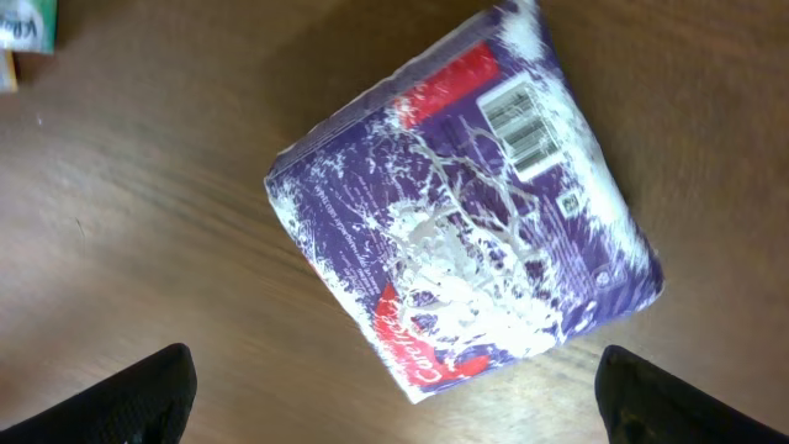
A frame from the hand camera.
Operator question: is the purple-red pack at [448, 202] to the gripper's left in this view?
no
Seen from my wrist camera, is the packet at [33, 36] above or below my line, and how far? No need to be exact.
Approximately 7 cm up.
What direction, left or right, puts the gripper in line with the packet at [33, 36]?
Pretty sure it's left.
The packet at [33, 36] — depth? No need to be exact.
Roughly 21 cm from the viewpoint.
I need the approach-axis distance from the fingertips to the purple-red pack at [448, 202]. No need to be exact.
I'd say 6 cm.
